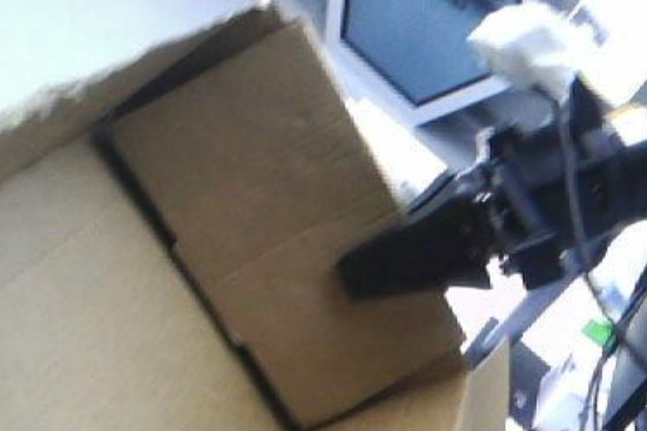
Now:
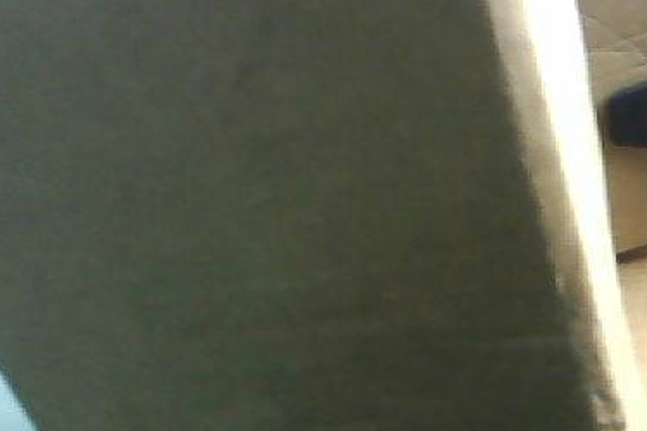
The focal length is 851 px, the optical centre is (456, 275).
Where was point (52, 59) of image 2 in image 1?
out of view
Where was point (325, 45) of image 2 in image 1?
out of view
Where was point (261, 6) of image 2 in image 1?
out of view
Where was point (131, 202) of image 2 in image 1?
out of view
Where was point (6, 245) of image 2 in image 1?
out of view
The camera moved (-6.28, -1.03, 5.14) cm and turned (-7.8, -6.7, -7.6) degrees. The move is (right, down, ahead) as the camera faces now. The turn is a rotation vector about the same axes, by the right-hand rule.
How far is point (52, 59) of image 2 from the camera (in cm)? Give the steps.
In image 1: out of view, so can't triangulate
Estimated depth ≈ 10.2 cm
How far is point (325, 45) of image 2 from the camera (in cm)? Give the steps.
In image 1: out of view, so can't triangulate
Estimated depth ≈ 9.2 cm
